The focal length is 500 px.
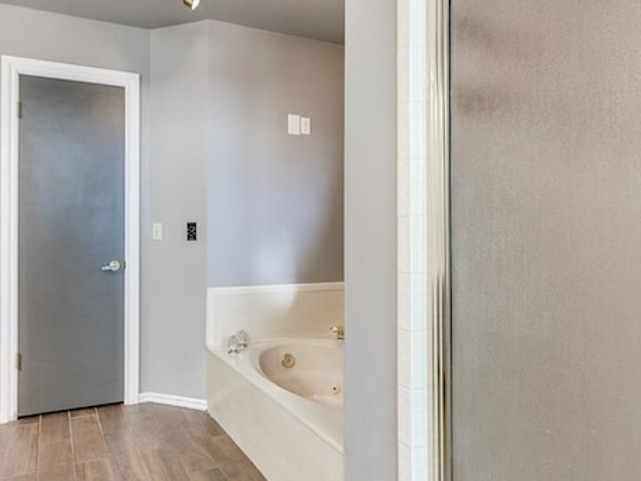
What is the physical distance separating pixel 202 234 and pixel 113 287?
2.09 ft

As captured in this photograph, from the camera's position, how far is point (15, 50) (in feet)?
8.68

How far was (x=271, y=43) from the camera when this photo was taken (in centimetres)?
307

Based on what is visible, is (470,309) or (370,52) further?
(370,52)

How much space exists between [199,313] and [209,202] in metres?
0.67

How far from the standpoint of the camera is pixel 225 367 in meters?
2.67

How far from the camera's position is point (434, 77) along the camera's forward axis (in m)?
1.23

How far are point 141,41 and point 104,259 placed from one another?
1.36 metres

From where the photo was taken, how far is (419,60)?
4.08ft

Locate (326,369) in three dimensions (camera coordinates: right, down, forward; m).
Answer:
(0.03, 0.76, 2.98)

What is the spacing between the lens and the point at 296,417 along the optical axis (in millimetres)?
1937

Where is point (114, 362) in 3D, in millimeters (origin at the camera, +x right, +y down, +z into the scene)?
(-1249, 736, 2952)

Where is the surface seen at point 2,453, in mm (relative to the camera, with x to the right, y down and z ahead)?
(-1540, 1031, 2327)

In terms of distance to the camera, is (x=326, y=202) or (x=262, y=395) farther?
(x=326, y=202)

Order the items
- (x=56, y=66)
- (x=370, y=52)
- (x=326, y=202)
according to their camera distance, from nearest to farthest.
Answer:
(x=370, y=52)
(x=56, y=66)
(x=326, y=202)

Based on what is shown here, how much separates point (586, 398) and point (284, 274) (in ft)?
7.72

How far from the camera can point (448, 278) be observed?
4.03 feet

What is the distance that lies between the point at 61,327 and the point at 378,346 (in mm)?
2192

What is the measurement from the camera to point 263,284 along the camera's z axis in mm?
3103

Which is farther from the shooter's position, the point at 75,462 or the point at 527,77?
the point at 75,462

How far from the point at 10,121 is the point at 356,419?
246 centimetres

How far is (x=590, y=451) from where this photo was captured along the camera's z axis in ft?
3.02

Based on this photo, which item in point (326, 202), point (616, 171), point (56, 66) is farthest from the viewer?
point (326, 202)
